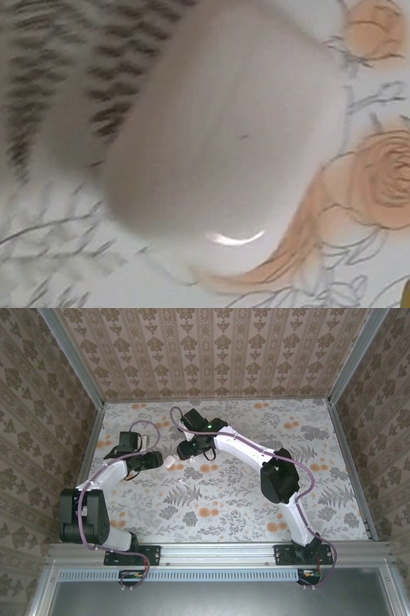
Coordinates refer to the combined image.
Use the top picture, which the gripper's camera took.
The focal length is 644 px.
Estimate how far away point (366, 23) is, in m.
0.17
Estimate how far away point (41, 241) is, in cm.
14.7
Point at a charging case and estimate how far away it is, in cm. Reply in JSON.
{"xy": [226, 134], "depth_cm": 13.8}
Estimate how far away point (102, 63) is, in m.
0.15
